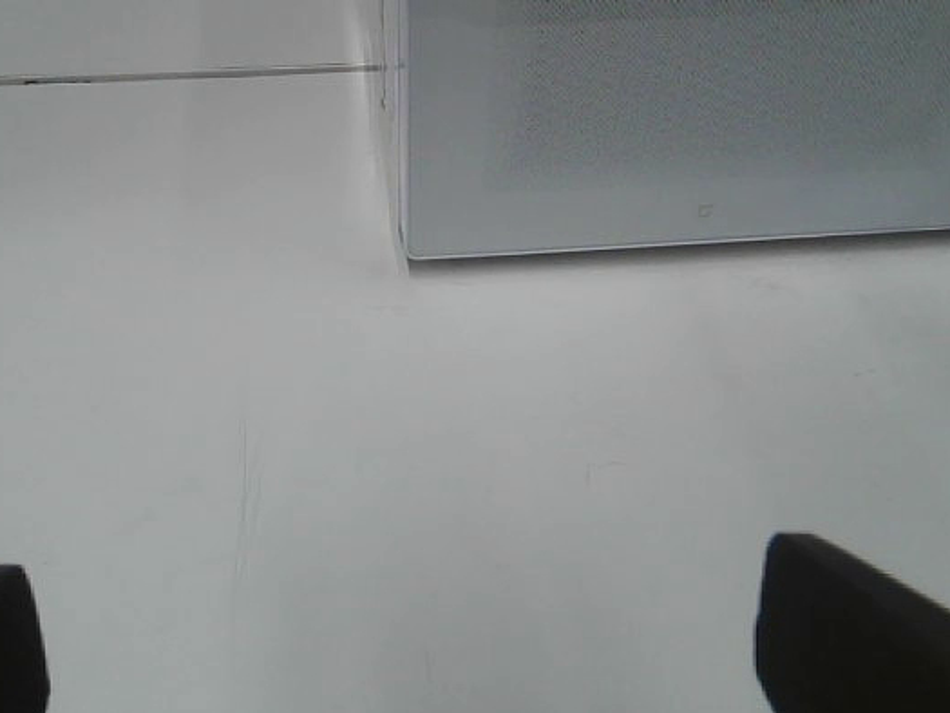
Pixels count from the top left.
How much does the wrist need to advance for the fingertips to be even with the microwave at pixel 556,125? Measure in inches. 14.9 inches
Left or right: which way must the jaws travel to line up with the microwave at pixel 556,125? Right
